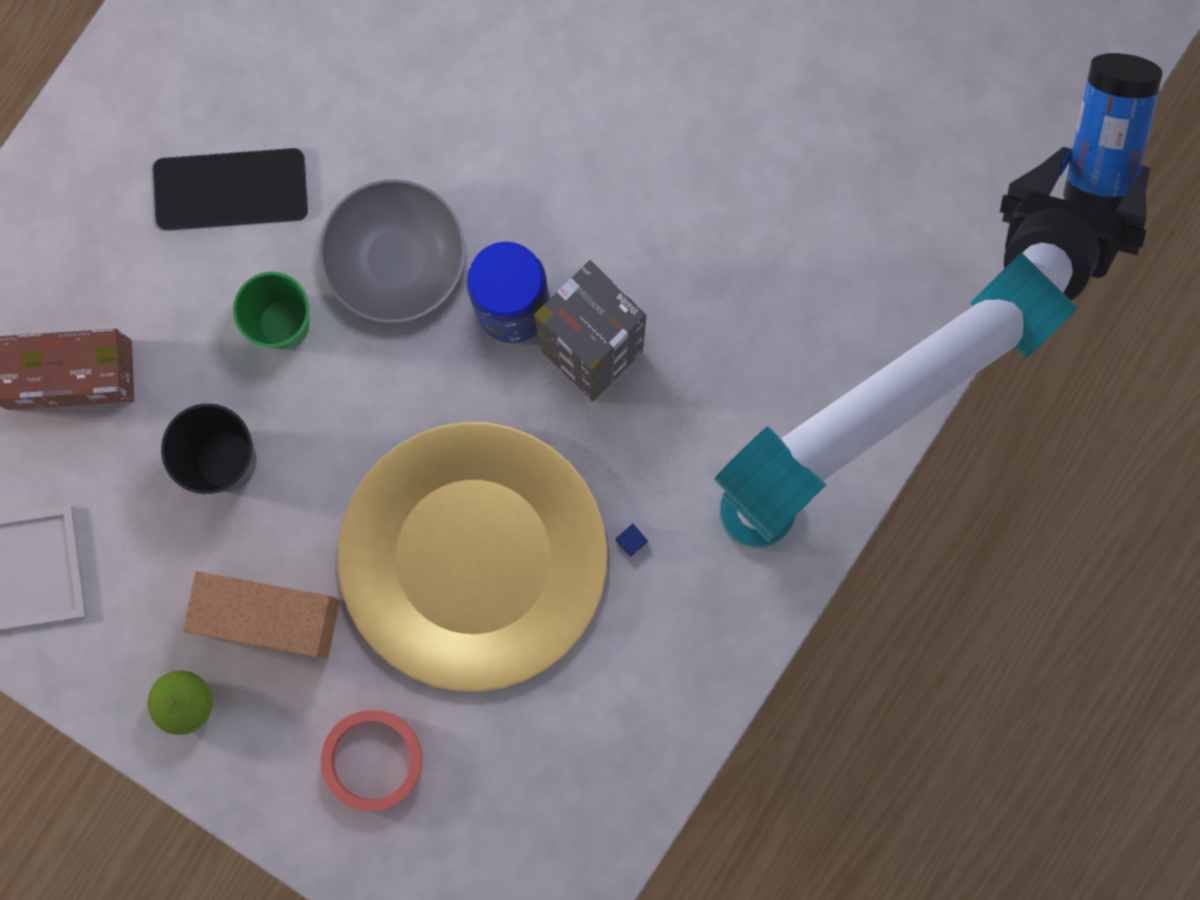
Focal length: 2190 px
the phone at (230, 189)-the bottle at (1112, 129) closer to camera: The bottle
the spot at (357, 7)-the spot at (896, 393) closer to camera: The spot at (896, 393)
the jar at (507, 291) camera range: 2.03 meters
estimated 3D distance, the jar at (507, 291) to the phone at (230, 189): 0.34 meters
